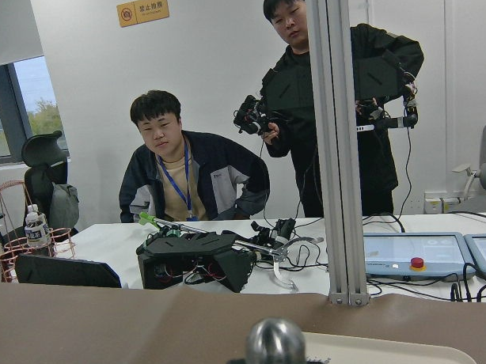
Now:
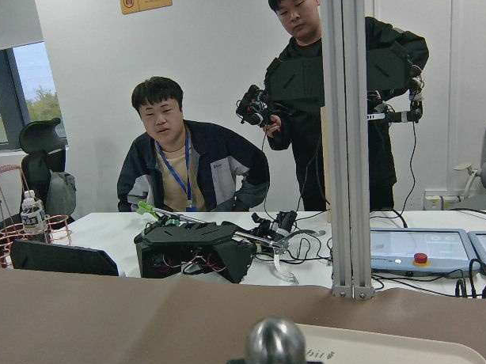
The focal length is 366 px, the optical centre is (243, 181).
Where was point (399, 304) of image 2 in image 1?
[394, 309]
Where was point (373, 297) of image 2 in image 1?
[369, 303]
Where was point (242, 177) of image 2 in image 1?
[242, 185]
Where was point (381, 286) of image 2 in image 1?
[378, 291]
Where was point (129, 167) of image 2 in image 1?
[130, 178]
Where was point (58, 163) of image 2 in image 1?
[60, 175]
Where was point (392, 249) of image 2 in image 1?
[390, 254]
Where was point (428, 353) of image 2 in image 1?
[422, 357]
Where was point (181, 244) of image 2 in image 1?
[182, 255]
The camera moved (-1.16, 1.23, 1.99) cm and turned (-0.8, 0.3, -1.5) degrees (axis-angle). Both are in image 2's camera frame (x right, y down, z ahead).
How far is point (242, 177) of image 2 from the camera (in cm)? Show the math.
Same point in image 1: (242, 185)
Lens distortion: small
Without the rotation = (242, 185) rotated by (0.8, -0.3, 1.5) degrees = (240, 180)
Shift in y = 180 - 177 = 3 px, too small to triangulate
Depth by eye ≈ 181.8 cm
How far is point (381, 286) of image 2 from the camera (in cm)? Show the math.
Same point in image 1: (378, 291)
Lens distortion: small
Without the rotation = (378, 291) rotated by (0.8, -0.3, 1.5) degrees = (372, 289)
Shift in x = 372 - 381 = -9 px, too small to triangulate
Depth by eye ≈ 85.5 cm
